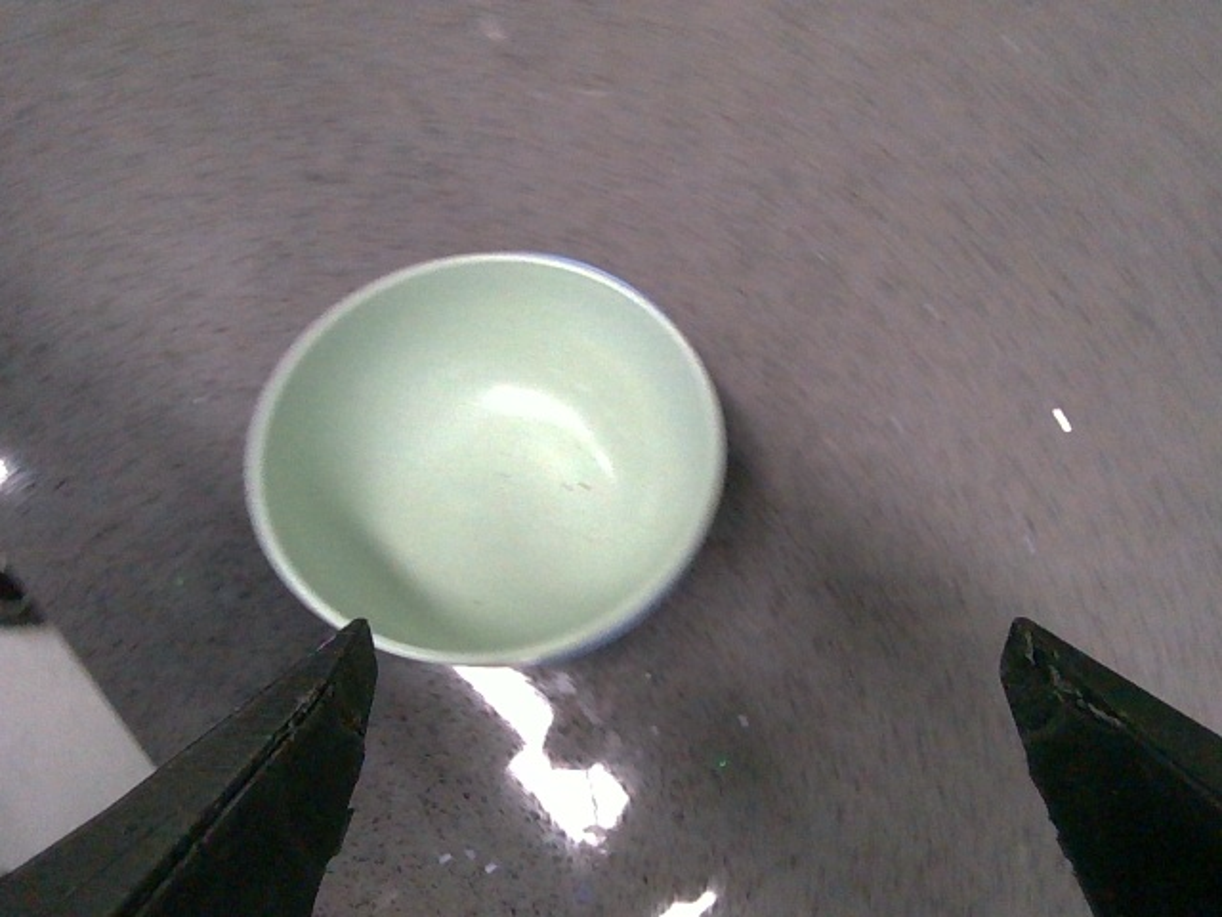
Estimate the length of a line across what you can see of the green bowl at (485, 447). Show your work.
True size ~ 14.1 cm
Opposite edges: (247, 459), (724, 459)
Apparent size = 724 - 247 = 477 px
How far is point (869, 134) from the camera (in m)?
0.321
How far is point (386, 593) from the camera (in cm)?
24.2
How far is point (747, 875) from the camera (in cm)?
24.5
